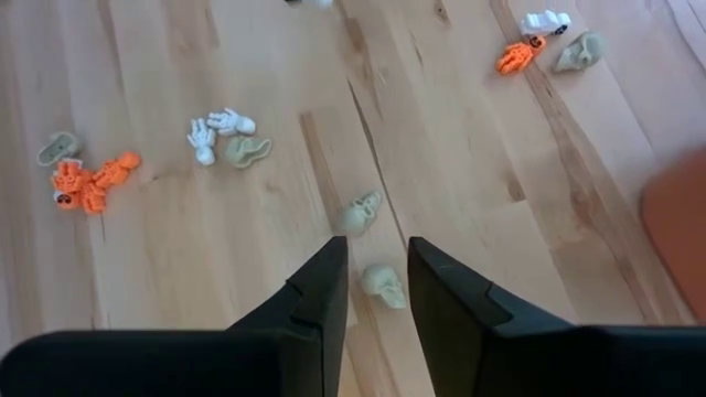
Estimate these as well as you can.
1. Let me know the depth of the surface at (x=33, y=147).
28.8 centimeters
2. What's the depth to the surface at (x=547, y=88)?
24.8 centimeters
3. What's the distance from my viewpoint to the surface at (x=183, y=338)?
3.4 centimeters
4. Say the depth of the surface at (x=624, y=222).
22.5 centimeters
5. What's the distance from my viewpoint to the surface at (x=449, y=84)?
25.8 centimeters
6. closer one? the surface at (x=424, y=153) / the surface at (x=457, y=287)
The surface at (x=457, y=287)
